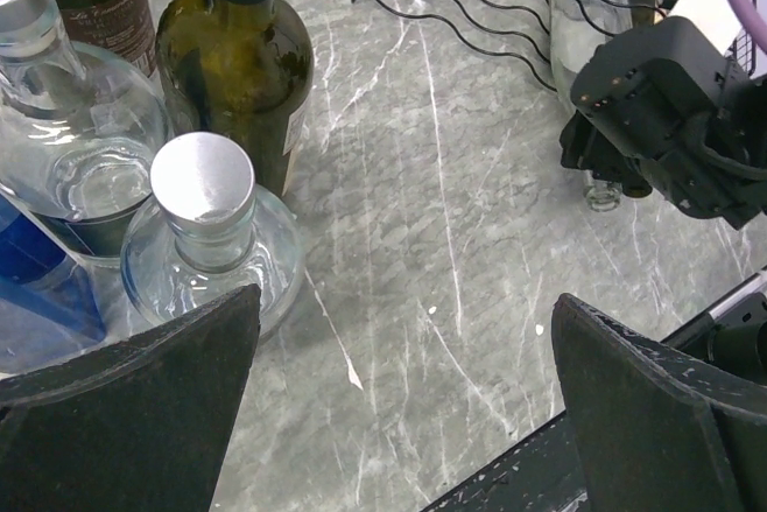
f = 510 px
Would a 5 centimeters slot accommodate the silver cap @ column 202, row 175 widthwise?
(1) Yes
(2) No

(1)

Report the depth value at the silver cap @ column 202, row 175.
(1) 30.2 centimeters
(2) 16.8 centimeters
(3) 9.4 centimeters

(2)

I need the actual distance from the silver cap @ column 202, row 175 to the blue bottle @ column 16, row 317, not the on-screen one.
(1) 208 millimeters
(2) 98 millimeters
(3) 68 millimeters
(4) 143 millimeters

(4)

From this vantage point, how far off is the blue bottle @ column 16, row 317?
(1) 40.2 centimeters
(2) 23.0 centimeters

(2)

